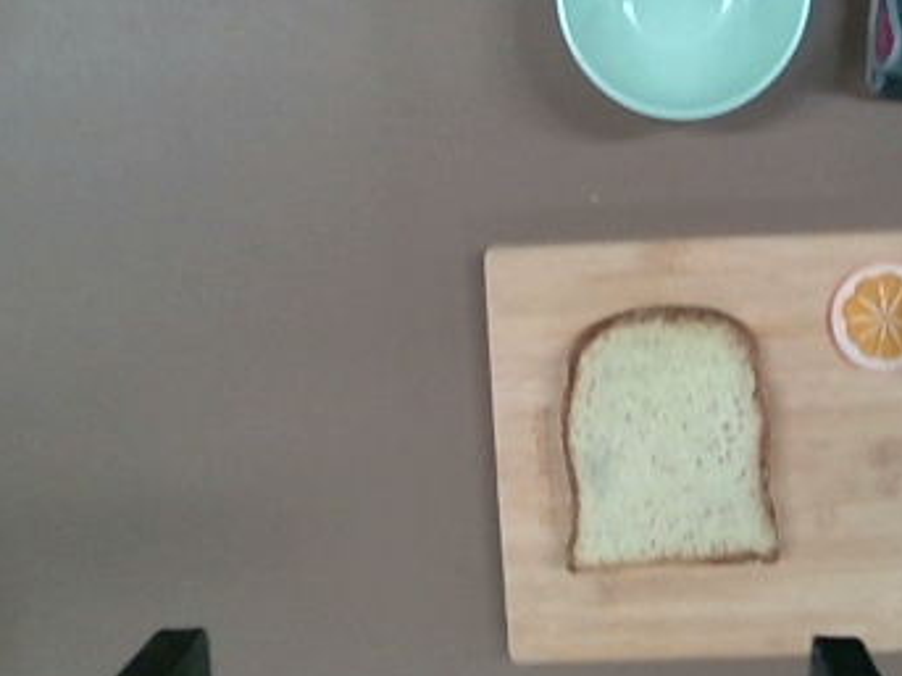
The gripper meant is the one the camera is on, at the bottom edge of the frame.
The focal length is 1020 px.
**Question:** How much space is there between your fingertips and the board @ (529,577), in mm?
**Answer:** Around 424 mm to the board @ (529,577).

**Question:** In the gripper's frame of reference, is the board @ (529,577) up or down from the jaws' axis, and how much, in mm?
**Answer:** It's 149 mm down in the gripper's frame.

